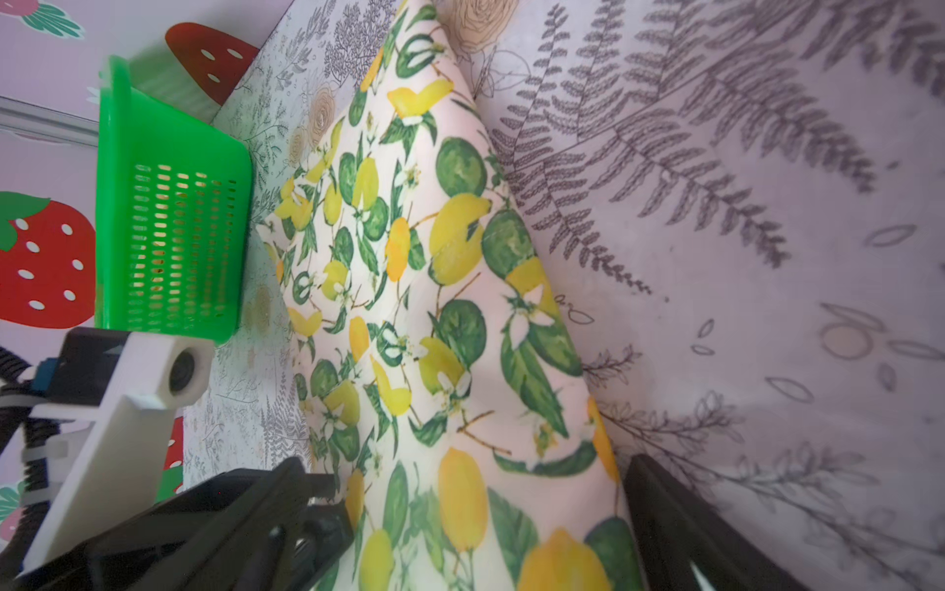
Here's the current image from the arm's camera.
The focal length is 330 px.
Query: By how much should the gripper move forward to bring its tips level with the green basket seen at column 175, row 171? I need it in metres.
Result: ~0.219 m
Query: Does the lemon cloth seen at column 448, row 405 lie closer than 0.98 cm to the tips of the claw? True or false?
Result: False
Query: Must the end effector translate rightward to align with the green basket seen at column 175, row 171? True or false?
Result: False
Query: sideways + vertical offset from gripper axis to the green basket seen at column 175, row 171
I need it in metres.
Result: Left: 0.241 m / up: 0.048 m
